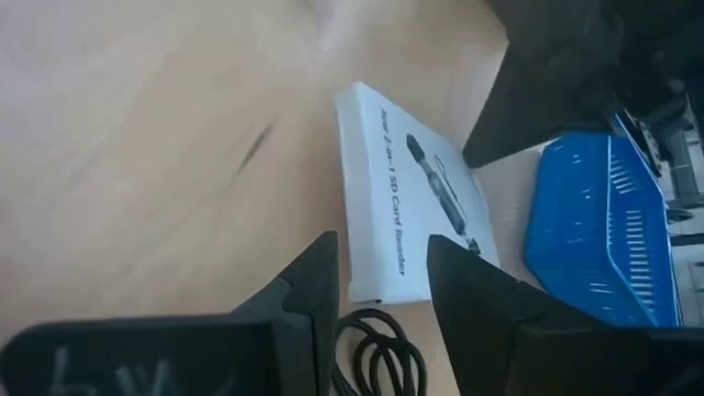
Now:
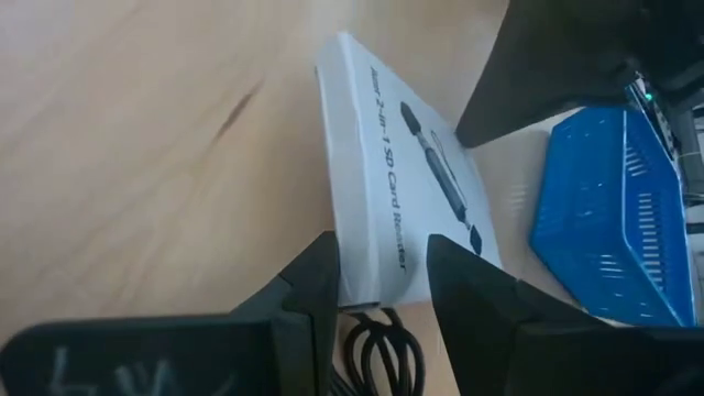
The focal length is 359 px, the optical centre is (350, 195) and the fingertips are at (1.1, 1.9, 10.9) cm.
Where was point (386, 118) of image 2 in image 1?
[393, 151]
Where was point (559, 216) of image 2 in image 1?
[550, 233]
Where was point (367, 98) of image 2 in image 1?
[377, 135]
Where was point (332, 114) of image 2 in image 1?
[350, 153]
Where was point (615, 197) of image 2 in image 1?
[600, 215]
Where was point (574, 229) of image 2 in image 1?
[564, 246]
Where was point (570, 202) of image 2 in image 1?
[560, 220]
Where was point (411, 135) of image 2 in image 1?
[415, 162]
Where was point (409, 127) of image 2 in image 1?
[414, 155]
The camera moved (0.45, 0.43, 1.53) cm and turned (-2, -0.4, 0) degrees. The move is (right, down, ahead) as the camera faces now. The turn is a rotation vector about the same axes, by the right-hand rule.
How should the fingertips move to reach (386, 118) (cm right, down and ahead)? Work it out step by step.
In image 1: (393, 151)
Lens distortion: small
Without the rotation = (393, 151) rotated by (2, 0.4, 0) degrees = (396, 138)
Parallax in y = 138 - 118 = 20 px
Pixels from centre = 138 - 195 = -57 px
Depth = (focal length × move down - pixels from centre × move ahead) / parallax = (359 × 0.43 - (-57) × 1.53) / 20 = (154.37 - (-87.21)) / 20 = 241.58 / 20 = 12.1 cm
Right of the camera = (x - centre x) × depth / focal length = (386 - 350) × 12.1 / 359 = 1.2 cm
Down from the camera = (y - centre y) × depth / focal length = (118 - 195) × 12.1 / 359 = -2.6 cm
From the fingertips = (right, down, depth) - fingertips = (1.2, -2.6, 12.1) - (1.1, 1.9, 10.9) = (0.1, -4.5, 1.2) cm
If I closed now, would that point be between the fingertips? no
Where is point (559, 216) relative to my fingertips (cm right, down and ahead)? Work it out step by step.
In image 1: (550, 233)
Lens distortion: small
Without the rotation = (550, 233) rotated by (2, 0.4, 0) degrees = (553, 220)
Parallax in x = 553 - 559 = -6 px, too small to triangulate
Estimated depth ≈ 22.1 cm
Right of the camera = (x - centre x) × depth / focal length = (559 - 350) × 22.1 / 359 = 12.9 cm
Down from the camera = (y - centre y) × depth / focal length = (216 - 195) × 22.1 / 359 = 1.3 cm
From the fingertips = (right, down, depth) - fingertips = (12.9, 1.3, 22.1) - (1.1, 1.9, 10.9) = (11.8, -0.6, 11.2) cm
If I closed now, would that point be between the fingertips? no
